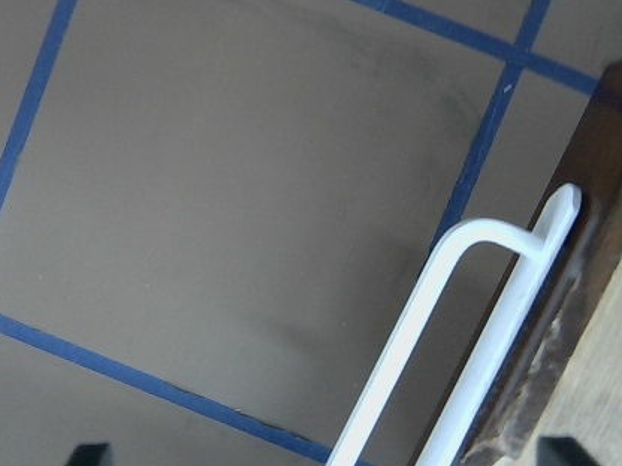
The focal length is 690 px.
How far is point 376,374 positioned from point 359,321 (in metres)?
0.145

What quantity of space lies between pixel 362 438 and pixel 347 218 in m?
0.157

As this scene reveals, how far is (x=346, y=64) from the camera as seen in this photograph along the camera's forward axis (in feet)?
1.221

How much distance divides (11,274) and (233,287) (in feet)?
0.409

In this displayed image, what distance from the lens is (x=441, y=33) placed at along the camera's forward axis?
37.2cm

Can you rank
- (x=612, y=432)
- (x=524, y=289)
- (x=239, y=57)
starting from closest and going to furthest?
(x=524, y=289) → (x=612, y=432) → (x=239, y=57)

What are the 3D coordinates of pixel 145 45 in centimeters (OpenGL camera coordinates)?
(-9.0, 10.2, -36.6)

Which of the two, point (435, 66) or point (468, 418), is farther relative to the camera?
point (435, 66)

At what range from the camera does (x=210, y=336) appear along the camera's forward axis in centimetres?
38.8

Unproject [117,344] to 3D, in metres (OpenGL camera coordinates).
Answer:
(-0.109, -0.062, -0.386)

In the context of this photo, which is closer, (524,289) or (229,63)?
(524,289)

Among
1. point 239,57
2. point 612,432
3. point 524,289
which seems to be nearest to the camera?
point 524,289

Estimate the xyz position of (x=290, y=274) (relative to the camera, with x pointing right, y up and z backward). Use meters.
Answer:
(-0.011, -0.023, -0.385)

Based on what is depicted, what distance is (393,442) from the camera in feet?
1.314

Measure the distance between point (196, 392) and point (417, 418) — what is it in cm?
12.6

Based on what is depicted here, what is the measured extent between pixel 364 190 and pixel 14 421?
0.237 metres

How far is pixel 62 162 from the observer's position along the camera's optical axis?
1.222 ft

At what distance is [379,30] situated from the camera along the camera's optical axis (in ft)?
1.215

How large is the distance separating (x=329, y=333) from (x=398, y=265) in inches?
2.14

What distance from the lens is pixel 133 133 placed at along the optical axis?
37.2 cm

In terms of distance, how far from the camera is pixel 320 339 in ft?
1.283

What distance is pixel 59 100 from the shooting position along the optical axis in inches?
14.50
